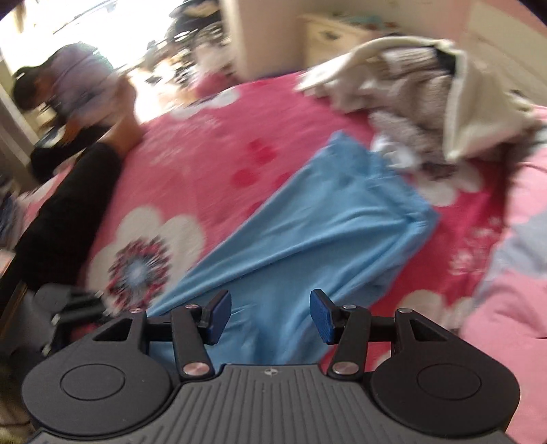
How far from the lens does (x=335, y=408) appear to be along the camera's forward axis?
0.045 meters

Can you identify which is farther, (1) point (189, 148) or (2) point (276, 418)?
(1) point (189, 148)

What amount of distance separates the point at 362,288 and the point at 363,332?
0.260 metres

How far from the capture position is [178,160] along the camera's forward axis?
1.609ft

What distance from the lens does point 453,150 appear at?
1.192 feet

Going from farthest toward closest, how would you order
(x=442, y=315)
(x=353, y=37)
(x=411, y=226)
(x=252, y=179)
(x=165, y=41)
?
(x=165, y=41), (x=353, y=37), (x=252, y=179), (x=411, y=226), (x=442, y=315)

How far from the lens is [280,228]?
38.1 centimetres

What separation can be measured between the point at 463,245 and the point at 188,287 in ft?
1.458

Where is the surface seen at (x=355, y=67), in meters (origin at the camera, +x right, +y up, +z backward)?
(0.191, 0.387, -0.475)

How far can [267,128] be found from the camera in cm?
52.7

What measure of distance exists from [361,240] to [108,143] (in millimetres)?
599

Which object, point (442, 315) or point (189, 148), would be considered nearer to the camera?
point (442, 315)

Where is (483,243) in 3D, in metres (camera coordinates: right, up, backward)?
(0.376, -0.016, -0.341)

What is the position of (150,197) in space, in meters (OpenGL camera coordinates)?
(-0.233, 0.071, -0.446)

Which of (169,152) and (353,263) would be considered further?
(169,152)

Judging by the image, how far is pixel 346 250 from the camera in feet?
1.130

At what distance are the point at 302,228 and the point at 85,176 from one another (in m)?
0.458

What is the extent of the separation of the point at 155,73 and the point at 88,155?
5.981 feet

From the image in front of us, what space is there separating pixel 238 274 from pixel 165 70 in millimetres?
2192

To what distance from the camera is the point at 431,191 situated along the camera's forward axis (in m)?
0.409

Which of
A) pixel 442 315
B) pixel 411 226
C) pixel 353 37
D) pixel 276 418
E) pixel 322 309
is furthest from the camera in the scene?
pixel 353 37

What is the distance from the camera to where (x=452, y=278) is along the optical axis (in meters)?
0.320

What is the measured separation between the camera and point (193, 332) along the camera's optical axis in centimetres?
7.5
